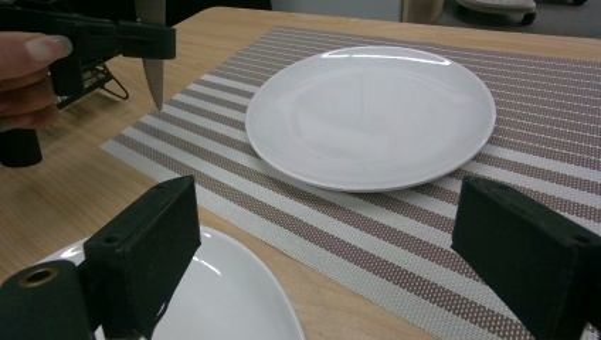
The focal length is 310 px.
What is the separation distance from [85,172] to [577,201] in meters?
0.378

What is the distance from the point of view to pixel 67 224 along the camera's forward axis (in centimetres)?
23.7

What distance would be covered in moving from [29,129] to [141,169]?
80 mm

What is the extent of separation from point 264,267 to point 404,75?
9.15 inches

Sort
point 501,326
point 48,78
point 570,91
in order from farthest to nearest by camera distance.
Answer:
point 570,91 > point 48,78 > point 501,326

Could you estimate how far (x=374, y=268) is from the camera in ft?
0.580

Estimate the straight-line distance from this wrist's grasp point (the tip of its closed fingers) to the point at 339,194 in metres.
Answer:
0.108

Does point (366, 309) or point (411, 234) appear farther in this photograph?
point (411, 234)

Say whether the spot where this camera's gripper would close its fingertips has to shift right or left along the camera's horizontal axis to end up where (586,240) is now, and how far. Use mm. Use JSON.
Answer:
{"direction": "right", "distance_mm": 48}

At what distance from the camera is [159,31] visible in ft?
0.751

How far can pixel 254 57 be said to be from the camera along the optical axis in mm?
394

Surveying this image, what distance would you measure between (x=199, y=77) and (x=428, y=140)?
28.1 centimetres

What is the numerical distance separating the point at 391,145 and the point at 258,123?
0.369 ft

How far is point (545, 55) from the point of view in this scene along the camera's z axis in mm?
302

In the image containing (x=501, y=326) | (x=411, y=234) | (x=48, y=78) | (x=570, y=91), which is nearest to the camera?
(x=501, y=326)

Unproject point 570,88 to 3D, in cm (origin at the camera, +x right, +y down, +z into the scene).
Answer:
(23.2, -6.9, 26.1)

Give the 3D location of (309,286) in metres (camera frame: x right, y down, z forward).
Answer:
(0.006, 0.067, 0.175)

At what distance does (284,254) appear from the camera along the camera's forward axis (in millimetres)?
192

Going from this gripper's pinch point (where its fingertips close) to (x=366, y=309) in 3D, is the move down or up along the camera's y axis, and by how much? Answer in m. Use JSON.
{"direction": "down", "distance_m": 0.067}

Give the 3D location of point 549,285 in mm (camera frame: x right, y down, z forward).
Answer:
(53, 25, 65)

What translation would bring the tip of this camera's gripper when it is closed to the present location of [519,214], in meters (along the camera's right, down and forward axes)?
(0.042, 0.004, -0.041)

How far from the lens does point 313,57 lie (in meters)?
0.330

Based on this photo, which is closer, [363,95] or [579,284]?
[579,284]

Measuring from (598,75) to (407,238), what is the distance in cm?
24.6

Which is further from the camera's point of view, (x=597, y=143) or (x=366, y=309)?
(x=597, y=143)

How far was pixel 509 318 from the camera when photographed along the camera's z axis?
5.88 inches

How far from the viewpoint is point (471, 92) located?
0.255 meters
